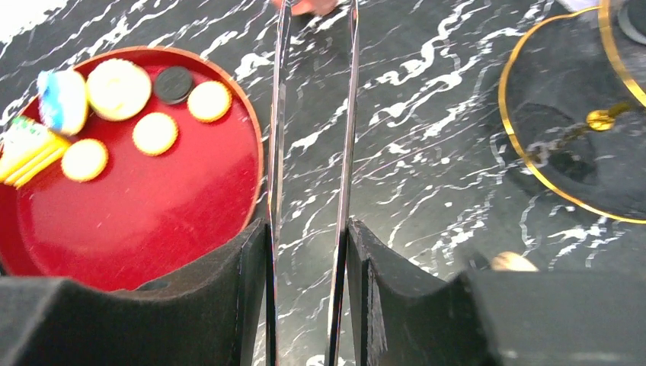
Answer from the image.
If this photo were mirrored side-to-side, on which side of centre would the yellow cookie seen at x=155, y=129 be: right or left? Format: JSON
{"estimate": "right"}

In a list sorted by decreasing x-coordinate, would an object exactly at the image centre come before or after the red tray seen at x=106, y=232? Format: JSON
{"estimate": "before"}

